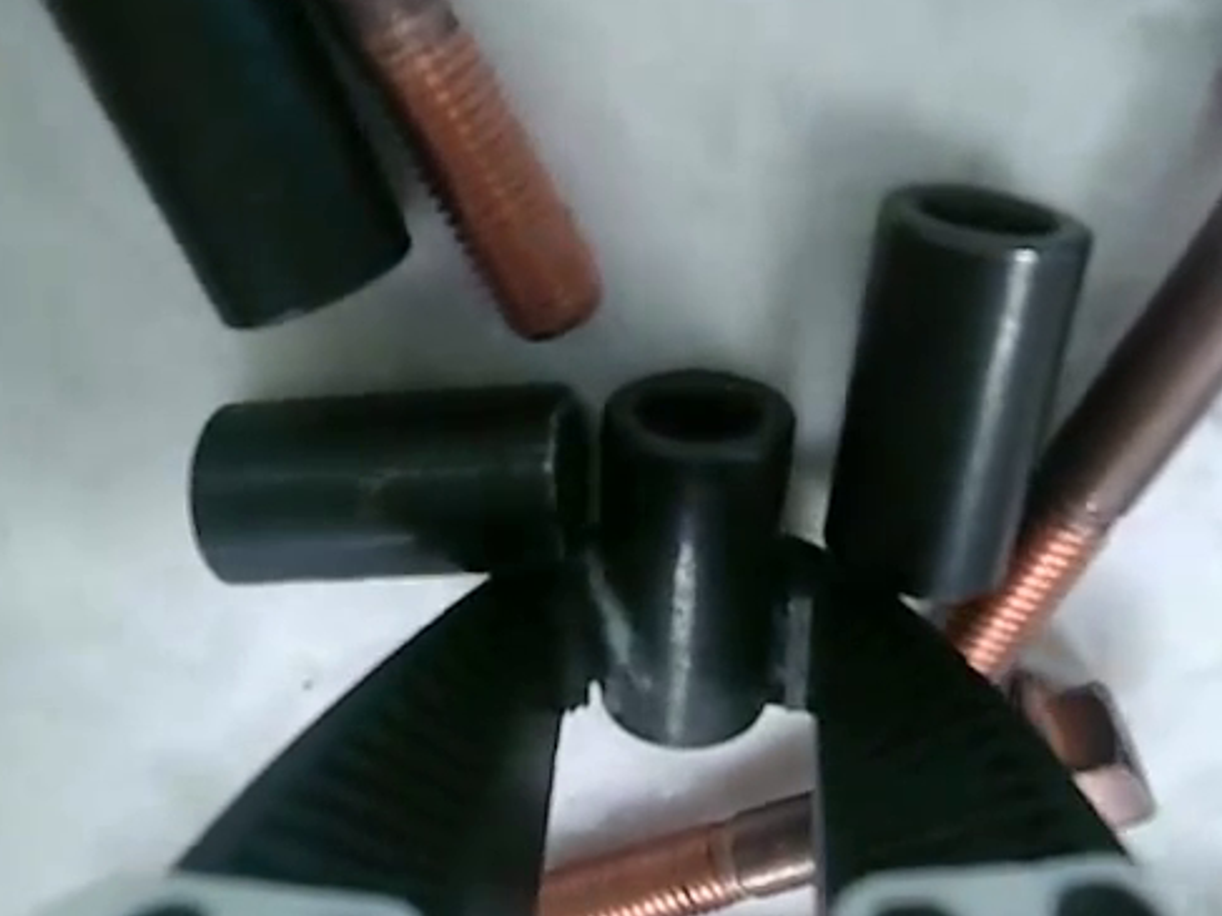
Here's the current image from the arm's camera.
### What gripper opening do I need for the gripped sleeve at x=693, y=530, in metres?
0.019 metres, roughly.

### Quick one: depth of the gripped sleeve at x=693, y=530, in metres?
That's 0.109 metres.

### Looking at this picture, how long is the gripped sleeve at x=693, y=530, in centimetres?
That's around 3.9 centimetres.

